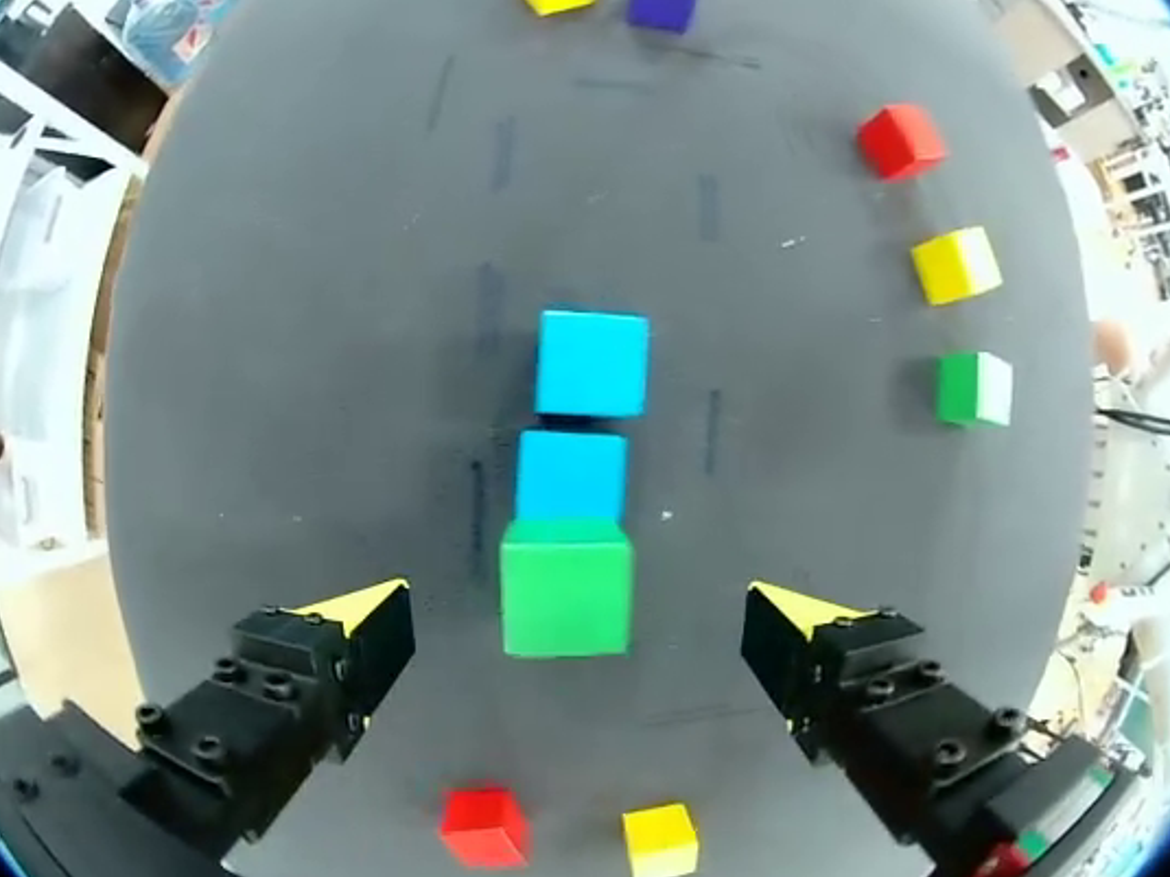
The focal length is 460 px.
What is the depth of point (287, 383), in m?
0.15
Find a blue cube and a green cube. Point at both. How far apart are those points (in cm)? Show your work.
Blue cube: pixel (591, 361), depth ≈ 13.2 cm
Green cube: pixel (567, 569), depth ≈ 10.3 cm
Gap across the image ≈ 5.2 cm
Depth gap = 13.2 - 10.3 = 2.9 cm
Distance = √(gap across the image² + depth gap²) = √(5.2² + 2.9²) = 6.0 cm
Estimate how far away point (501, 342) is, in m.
0.16
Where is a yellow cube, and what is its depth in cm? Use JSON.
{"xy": [956, 263], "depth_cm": 14.6}
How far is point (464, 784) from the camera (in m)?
0.16
